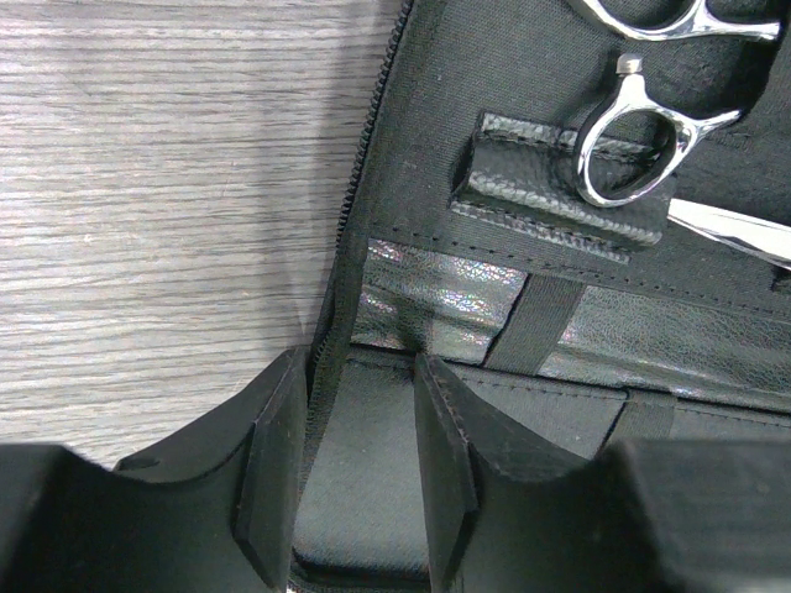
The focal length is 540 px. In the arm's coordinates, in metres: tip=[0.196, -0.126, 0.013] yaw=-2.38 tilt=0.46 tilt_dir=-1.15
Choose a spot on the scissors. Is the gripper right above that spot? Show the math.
Scissors: pixel (697, 24)
Where the gripper would land: (356, 363)
Error right in the picture ≈ 0.073 m
Error up in the picture ≈ 0.085 m
Picture right, in the arm's axes = (cos(yaw), sin(yaw)) = (cos(-2.38), sin(-2.38)) = (-0.724, -0.690)
Picture up, in the arm's axes = (-sin(yaw), cos(yaw)) = (0.690, -0.724)
Move = error right · picture right + error up · picture up = 0.073 · (-0.724, -0.690) + 0.085 · (0.690, -0.724) = (0.006, -0.112) m
Target = tip + move = (0.196, -0.126) + (0.006, -0.112) = (0.202, -0.238) m
Distance to move = √(0.006² + (-0.112)²) = 0.112 m
Lined up (within 0.02 m)? 0.112 ≥ 0.02, so no
